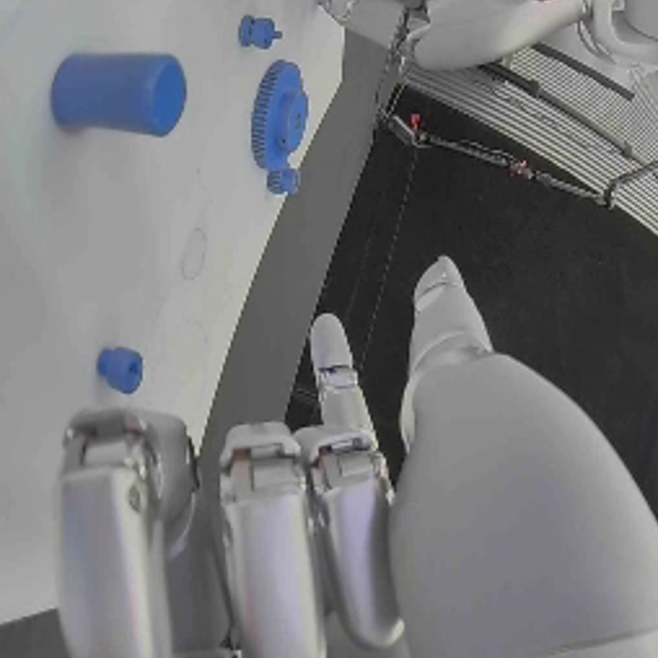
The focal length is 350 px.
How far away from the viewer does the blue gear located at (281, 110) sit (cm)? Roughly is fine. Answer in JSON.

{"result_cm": 22}

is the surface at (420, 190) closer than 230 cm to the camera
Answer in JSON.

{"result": true}

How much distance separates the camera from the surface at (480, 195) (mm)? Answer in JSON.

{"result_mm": 962}

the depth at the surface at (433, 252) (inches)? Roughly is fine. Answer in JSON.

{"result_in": 37}

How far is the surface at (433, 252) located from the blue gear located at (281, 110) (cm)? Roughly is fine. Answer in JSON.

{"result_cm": 78}

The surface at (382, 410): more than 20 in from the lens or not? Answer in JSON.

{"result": true}

